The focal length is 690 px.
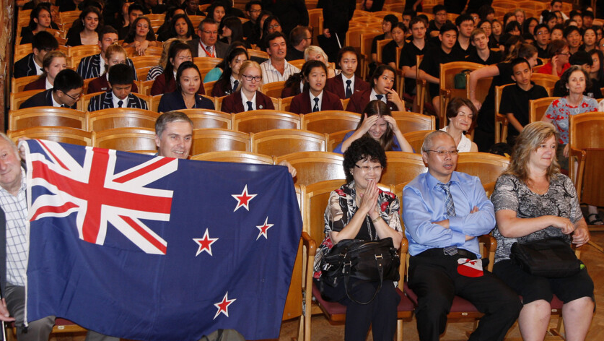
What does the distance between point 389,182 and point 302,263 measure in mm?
1111

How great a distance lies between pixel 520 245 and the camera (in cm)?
387

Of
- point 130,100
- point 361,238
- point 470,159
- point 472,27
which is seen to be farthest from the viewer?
point 472,27

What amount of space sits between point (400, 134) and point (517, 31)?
6190 millimetres

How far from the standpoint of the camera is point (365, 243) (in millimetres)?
3594

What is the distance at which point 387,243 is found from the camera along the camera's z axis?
3.62 meters

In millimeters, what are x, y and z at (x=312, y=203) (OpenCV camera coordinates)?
(63, 189, 3970)

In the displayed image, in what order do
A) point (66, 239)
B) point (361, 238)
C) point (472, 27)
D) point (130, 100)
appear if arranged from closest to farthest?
point (66, 239) → point (361, 238) → point (130, 100) → point (472, 27)

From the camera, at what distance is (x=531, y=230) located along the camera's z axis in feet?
12.7

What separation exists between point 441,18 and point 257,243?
7816 mm

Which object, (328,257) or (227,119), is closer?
(328,257)

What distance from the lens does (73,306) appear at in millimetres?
3166

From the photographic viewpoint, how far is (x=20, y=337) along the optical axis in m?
3.22

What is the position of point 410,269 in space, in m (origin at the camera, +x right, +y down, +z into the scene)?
(0.62, 0.56, 3.89)

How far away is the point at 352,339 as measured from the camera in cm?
348

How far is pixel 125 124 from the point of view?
17.9 ft

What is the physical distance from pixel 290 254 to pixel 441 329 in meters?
0.88

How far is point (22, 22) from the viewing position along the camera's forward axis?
9602 mm

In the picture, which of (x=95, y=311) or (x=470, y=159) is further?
(x=470, y=159)

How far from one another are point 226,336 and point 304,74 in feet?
12.4

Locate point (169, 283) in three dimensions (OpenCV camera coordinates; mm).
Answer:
(-633, 541, 3304)

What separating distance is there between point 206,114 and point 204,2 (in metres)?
6.84

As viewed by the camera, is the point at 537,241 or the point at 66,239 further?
the point at 537,241
